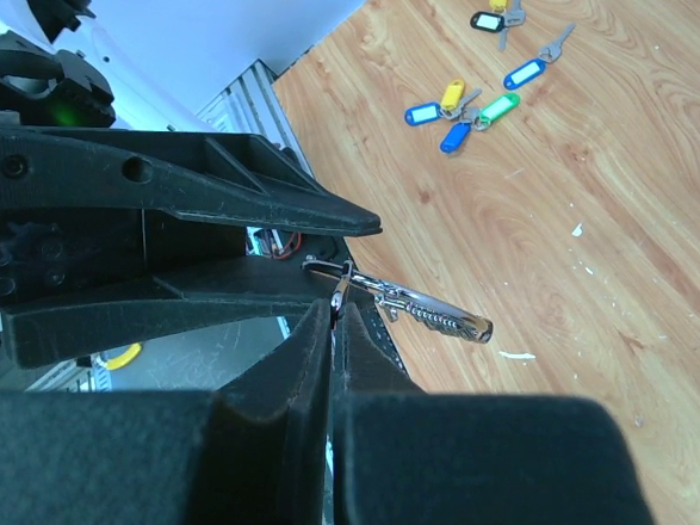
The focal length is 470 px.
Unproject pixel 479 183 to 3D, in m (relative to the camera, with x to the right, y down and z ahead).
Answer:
(0.148, -0.090, 0.523)

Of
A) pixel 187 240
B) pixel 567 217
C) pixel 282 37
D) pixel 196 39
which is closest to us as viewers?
pixel 187 240

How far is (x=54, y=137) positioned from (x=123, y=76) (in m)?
0.368

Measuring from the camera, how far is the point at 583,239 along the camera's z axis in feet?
1.481

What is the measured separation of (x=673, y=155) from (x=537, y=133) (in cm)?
13.1

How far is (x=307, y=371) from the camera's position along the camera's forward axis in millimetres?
89

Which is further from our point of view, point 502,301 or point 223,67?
point 223,67

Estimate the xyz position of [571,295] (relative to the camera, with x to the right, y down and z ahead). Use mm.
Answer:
(214, 32, 444)

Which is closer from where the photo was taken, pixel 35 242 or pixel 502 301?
pixel 35 242

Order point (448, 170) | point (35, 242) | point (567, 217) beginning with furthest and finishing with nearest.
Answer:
point (448, 170)
point (567, 217)
point (35, 242)

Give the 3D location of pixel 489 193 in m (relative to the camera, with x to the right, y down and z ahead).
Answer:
(0.156, -0.077, 0.514)

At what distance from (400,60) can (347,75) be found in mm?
84

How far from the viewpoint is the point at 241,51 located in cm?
76.3

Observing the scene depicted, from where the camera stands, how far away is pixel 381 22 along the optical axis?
668 millimetres

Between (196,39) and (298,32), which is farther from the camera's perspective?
(298,32)

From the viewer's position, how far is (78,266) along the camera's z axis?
167mm

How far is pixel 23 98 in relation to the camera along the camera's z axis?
238 mm

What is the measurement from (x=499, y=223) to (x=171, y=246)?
38.9cm

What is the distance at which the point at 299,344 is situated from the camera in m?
0.104

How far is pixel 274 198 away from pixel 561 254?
38.4 centimetres

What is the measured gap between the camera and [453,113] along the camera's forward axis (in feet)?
1.826

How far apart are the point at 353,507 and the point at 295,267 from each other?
0.566ft

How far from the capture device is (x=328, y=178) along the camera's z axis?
0.640 metres
